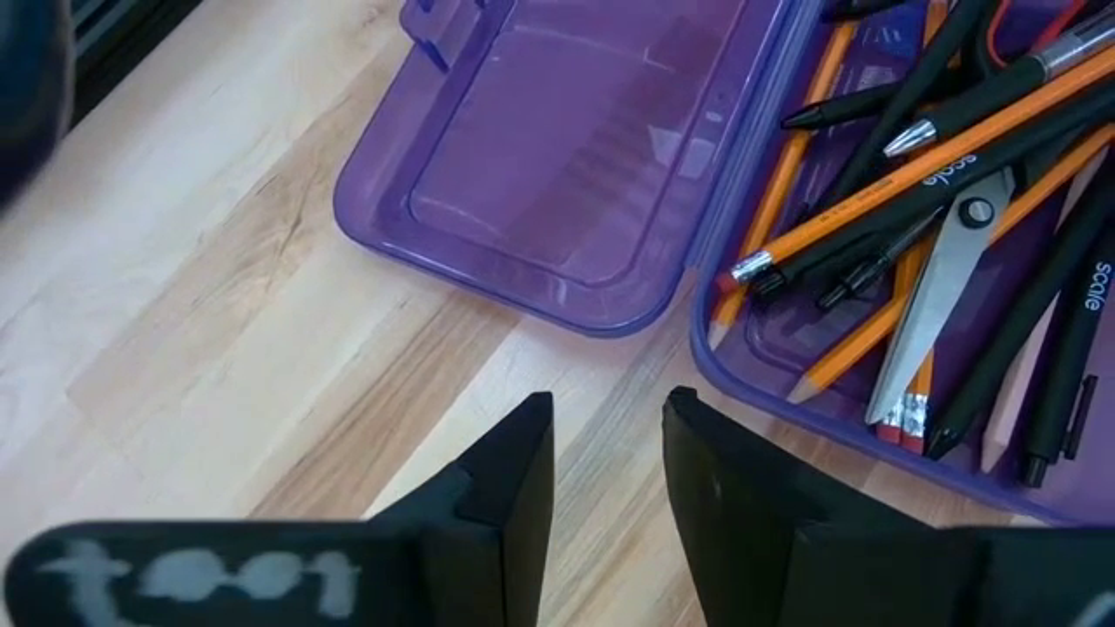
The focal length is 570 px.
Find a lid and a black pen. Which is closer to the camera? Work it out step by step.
Lid: pixel (535, 164), depth: about 23.2 cm
Black pen: pixel (1086, 293), depth: about 19.0 cm
Comparison: 19.0 < 23.2
Closer: black pen
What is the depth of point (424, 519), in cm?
6.0
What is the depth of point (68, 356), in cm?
23.1
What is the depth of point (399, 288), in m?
0.226
